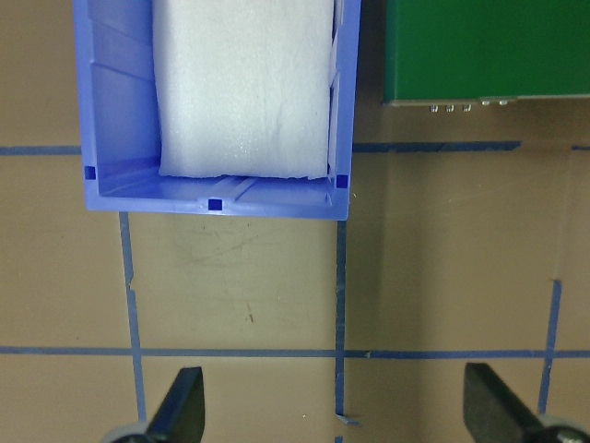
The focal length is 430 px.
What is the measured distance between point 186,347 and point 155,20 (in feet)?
1.148

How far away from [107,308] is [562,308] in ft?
1.697

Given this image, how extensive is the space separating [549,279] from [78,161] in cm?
52.9

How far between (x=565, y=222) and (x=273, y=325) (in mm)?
338

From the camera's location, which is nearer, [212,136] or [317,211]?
[317,211]

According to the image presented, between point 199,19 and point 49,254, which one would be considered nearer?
point 199,19

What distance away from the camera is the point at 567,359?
1.610 ft

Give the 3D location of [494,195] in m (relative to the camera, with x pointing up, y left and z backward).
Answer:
(0.030, -0.209, -0.453)

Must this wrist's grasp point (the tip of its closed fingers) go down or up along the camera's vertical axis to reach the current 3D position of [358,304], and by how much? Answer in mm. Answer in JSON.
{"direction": "down", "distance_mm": 34}

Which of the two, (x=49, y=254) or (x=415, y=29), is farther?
(x=49, y=254)

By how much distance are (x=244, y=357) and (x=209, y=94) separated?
29.7 cm

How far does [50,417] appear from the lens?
1.732 feet

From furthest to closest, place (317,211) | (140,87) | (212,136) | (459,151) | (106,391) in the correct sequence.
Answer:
(106,391) → (459,151) → (212,136) → (140,87) → (317,211)

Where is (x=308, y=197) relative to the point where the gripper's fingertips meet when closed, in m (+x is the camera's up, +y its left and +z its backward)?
(0.078, 0.004, -0.191)

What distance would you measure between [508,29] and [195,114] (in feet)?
0.934

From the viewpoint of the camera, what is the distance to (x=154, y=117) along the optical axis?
0.416 m

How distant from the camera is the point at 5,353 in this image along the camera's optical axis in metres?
0.511

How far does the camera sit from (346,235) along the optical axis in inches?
18.38

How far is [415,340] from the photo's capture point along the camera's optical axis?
0.491 metres

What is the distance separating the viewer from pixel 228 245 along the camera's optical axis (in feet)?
1.553

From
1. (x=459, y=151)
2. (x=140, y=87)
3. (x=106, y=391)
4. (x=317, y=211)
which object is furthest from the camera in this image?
(x=106, y=391)

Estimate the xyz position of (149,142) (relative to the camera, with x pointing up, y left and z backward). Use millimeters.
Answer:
(77, 142, -410)

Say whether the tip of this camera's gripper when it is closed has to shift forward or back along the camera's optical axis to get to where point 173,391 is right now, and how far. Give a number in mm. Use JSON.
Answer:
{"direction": "back", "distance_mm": 33}

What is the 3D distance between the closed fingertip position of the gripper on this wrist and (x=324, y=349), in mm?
348

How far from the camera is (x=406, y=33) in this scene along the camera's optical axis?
14.01 inches

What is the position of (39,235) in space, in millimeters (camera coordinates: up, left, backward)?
(-14, 289, -478)

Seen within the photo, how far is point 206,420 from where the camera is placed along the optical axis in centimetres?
52.2
